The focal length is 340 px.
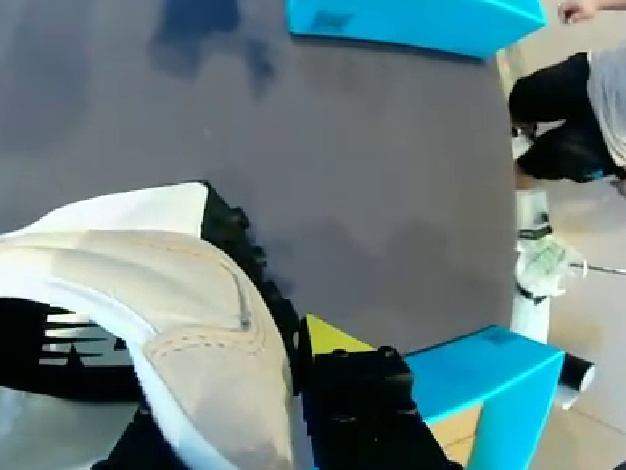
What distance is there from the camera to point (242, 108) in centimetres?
33.8

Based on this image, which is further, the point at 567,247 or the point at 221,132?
the point at 567,247

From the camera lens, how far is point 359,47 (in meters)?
0.366

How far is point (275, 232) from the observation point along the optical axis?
14.20 inches

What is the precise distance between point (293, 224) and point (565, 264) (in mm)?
1389

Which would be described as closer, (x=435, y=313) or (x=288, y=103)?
(x=288, y=103)

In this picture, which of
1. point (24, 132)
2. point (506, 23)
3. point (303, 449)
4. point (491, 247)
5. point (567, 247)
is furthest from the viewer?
point (567, 247)

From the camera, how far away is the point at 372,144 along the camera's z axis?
15.01 inches

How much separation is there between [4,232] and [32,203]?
0.195ft

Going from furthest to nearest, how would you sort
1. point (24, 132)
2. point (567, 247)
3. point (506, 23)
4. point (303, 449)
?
point (567, 247), point (303, 449), point (506, 23), point (24, 132)

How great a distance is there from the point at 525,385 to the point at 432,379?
0.601 ft

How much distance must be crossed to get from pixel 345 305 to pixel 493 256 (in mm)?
238

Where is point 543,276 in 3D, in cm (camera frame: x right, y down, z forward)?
(106.0, 22.1, 129.5)

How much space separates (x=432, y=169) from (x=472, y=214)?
0.091 meters

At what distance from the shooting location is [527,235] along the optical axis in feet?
4.705

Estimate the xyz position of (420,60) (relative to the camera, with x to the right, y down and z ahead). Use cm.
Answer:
(14.9, -22.5, 39.0)

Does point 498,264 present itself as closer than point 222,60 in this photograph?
No

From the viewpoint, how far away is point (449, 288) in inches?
16.94

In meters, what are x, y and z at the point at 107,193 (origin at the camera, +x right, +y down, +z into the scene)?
(-0.216, -0.039, 0.309)

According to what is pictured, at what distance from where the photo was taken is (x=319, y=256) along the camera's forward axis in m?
0.376

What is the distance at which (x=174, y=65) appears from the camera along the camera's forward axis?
0.313 metres

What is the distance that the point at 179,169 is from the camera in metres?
0.327

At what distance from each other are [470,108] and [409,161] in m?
0.137
